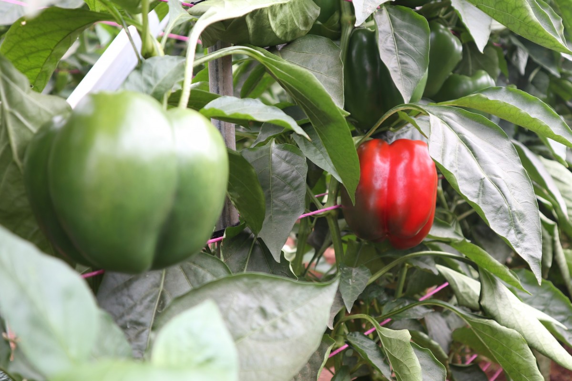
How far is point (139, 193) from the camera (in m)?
0.292
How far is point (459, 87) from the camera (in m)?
0.947
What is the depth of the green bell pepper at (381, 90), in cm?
75.7
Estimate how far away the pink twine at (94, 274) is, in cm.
45.5
